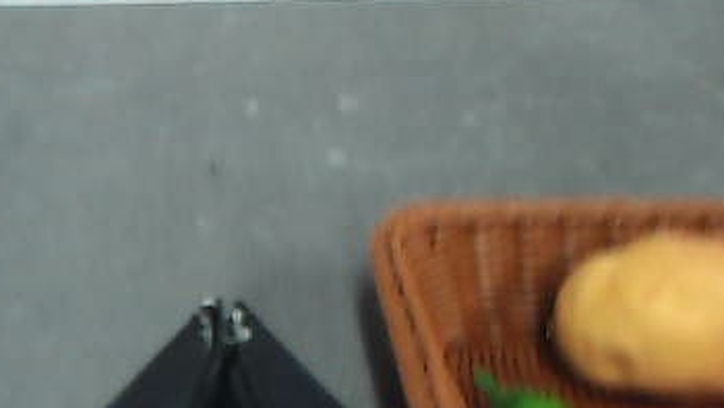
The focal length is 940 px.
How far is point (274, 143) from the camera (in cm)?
58.8
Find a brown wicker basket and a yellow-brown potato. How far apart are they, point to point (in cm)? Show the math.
Brown wicker basket: pixel (468, 272), depth ~ 41.8 cm
Yellow-brown potato: pixel (671, 313), depth ~ 35.3 cm
Offset across the image ~ 5.9 cm
Depth offset = 41.8 - 35.3 = 6.5 cm
Straight-line distance = sqrt(offset across the image**2 + depth offset**2) = sqrt(5.9**2 + 6.5**2) = 8.8 cm
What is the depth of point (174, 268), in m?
0.481
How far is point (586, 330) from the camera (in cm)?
36.8
